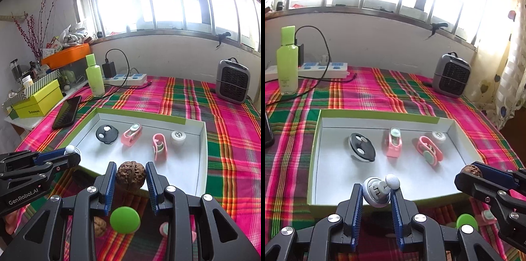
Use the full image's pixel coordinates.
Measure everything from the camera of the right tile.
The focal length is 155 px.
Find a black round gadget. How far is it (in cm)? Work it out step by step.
Location: (362, 148)
Endpoints: (350, 135), (374, 159)
Size in pixels = sqrt((374 - 350)**2 + (159 - 135)**2) = 34 px
True size ~ 4.4 cm
Distance = focal length * true size / size in pixels = 155 * 4.4 / 34 = 20.1 cm
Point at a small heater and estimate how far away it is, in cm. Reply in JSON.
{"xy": [453, 76], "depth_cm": 39.6}
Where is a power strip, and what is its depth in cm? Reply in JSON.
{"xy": [323, 68], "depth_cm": 36.1}
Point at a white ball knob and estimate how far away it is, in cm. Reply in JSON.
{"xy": [379, 191], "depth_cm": 11.2}
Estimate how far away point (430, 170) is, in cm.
21.6
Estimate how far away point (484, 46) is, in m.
0.483
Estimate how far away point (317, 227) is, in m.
0.070
